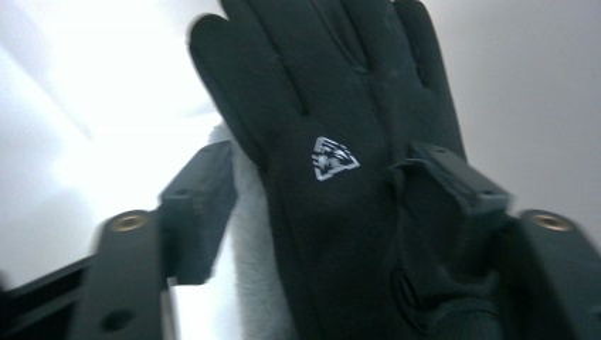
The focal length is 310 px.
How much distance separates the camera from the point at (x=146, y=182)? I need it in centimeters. Approx. 18.7 cm
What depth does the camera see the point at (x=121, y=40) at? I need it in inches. Approx. 7.5 in
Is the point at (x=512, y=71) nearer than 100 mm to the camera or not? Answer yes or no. No
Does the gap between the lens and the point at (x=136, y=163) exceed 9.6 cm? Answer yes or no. Yes
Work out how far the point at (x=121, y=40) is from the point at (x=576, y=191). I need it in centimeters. Approx. 33.6 cm
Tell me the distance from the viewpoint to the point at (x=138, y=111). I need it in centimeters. Approx. 19.5 cm
